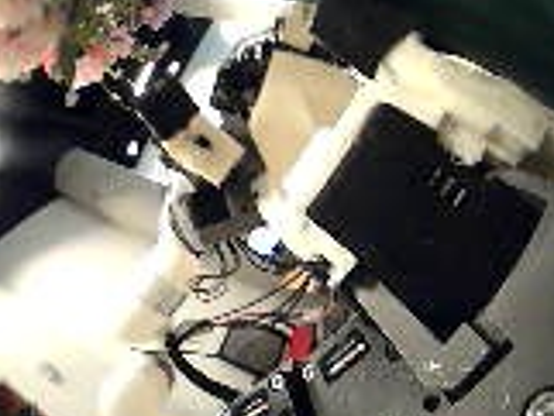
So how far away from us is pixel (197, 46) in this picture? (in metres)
4.28 m.
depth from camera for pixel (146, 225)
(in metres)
2.40 m.
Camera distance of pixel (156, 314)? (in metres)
0.28 m.
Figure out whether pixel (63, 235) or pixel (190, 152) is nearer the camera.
Pixel (190, 152).
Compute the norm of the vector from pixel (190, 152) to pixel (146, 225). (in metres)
2.62 m.
